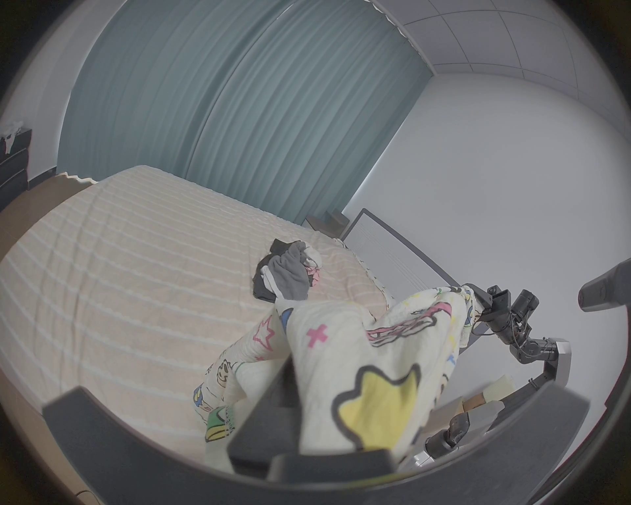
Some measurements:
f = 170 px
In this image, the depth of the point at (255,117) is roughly 1.151 m.
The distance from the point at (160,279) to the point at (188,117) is 1.385 m.
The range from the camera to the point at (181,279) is 0.466 m.
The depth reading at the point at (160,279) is 0.413 m.
